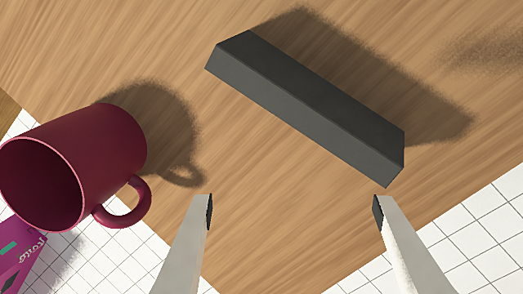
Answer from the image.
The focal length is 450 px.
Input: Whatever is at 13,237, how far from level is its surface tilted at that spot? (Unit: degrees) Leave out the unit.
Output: 90
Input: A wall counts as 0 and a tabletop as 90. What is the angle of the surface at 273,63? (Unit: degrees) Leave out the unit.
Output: 0
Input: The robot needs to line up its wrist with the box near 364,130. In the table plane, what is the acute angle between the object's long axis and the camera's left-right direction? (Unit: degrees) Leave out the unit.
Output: 30
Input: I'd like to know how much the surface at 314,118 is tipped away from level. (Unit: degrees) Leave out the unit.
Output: 0
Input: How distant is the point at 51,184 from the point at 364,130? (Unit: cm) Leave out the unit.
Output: 24.9
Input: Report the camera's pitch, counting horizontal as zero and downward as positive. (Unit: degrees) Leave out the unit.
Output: 62
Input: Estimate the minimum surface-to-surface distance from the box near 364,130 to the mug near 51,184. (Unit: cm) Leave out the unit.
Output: 10.7
